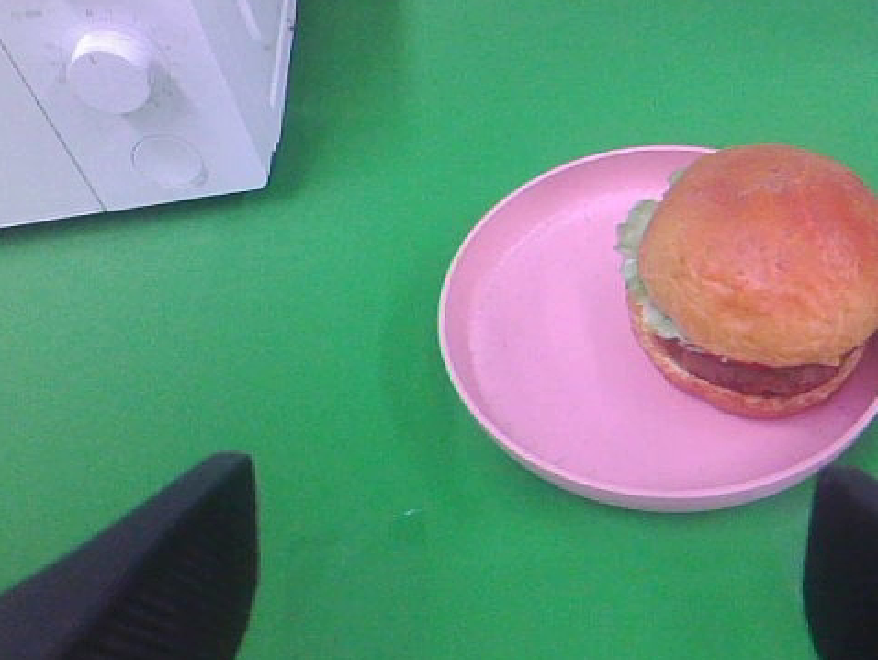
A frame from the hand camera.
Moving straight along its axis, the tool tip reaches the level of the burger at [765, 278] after twenty centimetres.
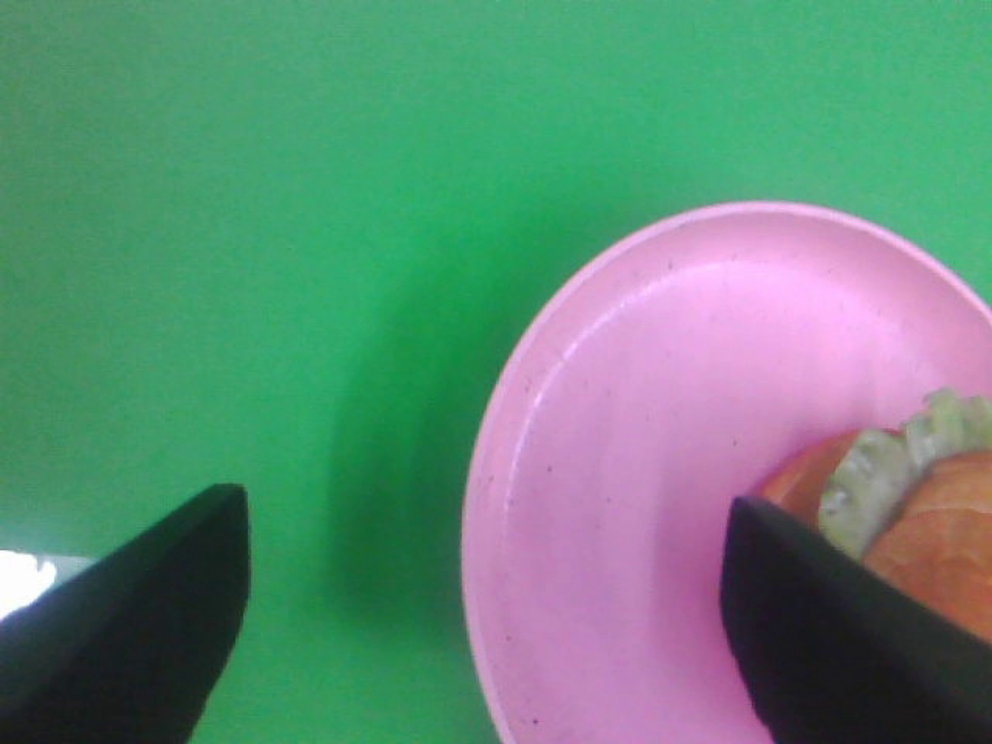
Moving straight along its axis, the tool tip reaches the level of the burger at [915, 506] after eight centimetres.
